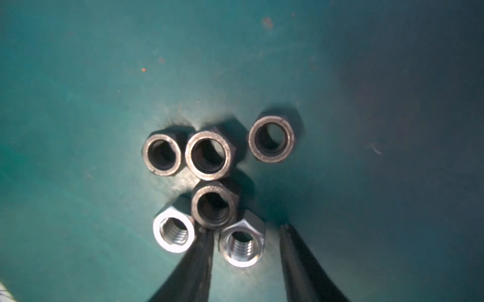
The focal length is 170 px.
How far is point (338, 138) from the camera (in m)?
0.083
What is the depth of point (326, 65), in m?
0.079
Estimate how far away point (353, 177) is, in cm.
8.6
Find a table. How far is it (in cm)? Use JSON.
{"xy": [78, 104], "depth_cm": 9.6}
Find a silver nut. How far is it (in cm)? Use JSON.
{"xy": [242, 244], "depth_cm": 9.6}
